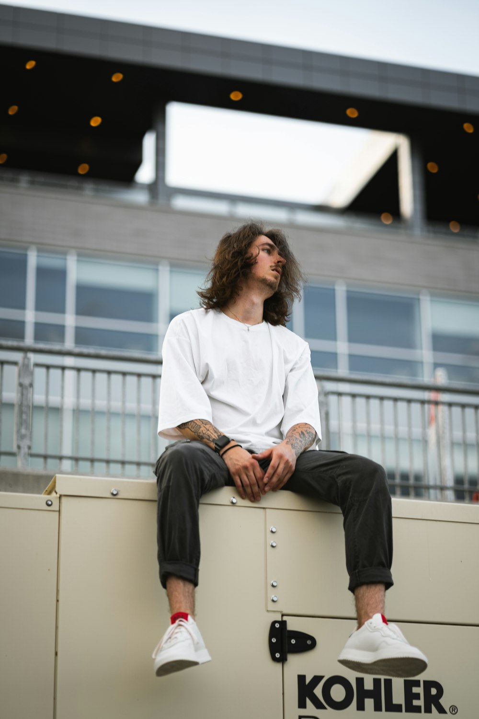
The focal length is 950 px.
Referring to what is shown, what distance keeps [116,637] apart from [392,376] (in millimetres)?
14461

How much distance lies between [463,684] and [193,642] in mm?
1156

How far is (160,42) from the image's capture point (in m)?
17.6

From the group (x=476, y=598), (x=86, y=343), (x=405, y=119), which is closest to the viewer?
(x=476, y=598)

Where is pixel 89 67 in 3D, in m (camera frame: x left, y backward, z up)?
(2.73, -17.36, 5.33)

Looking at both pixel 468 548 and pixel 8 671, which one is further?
pixel 468 548

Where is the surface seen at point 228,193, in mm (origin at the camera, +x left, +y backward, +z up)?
(230, -19391, 3377)

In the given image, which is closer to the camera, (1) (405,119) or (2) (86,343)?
(2) (86,343)

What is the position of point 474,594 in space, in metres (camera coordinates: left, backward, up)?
(-0.90, -3.63, -0.90)

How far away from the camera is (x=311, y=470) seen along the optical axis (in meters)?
3.52

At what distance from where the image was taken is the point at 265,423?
3.76 metres

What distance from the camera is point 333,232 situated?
1819 centimetres

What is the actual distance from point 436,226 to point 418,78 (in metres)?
3.23

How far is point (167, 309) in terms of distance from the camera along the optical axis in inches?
639

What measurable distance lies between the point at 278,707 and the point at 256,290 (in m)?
1.71

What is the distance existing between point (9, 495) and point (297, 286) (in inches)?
68.3

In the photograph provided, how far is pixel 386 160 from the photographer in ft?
68.1

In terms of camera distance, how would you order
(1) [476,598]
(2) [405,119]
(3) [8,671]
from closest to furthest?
(3) [8,671] → (1) [476,598] → (2) [405,119]

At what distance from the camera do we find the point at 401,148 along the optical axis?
20016 mm

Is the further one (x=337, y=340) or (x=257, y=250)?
(x=337, y=340)

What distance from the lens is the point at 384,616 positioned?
3.12m

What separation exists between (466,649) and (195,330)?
5.25 feet

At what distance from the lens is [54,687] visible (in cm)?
305
